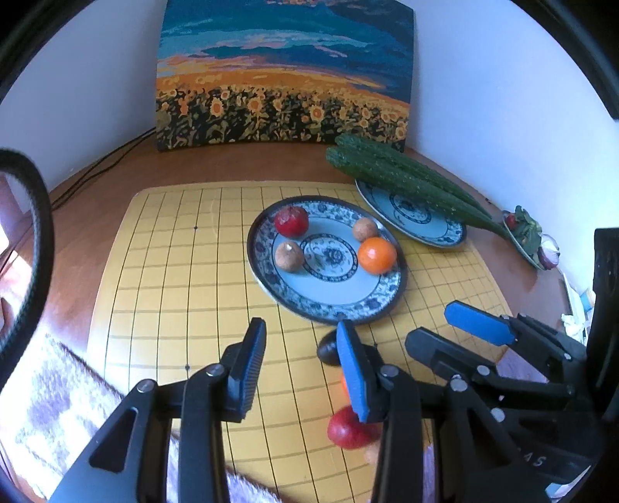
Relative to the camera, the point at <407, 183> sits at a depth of 25.8 centimetres.
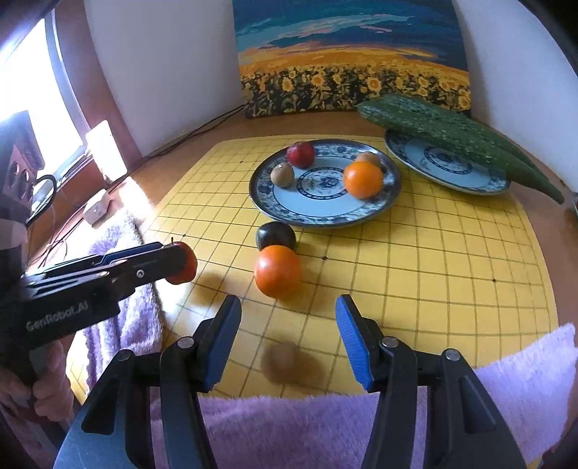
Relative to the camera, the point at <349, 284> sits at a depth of 14.4 centimetres.
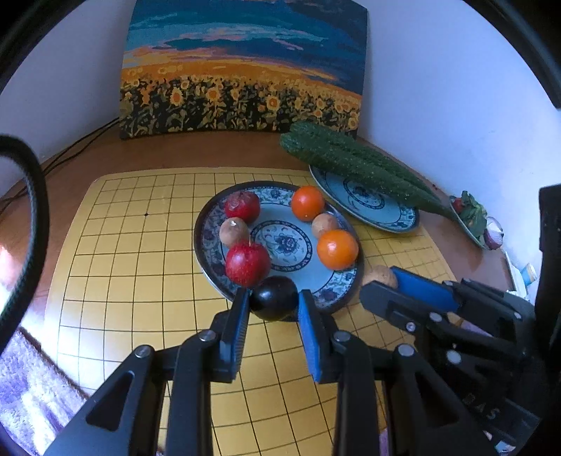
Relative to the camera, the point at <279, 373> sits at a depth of 12.0 centimetres.
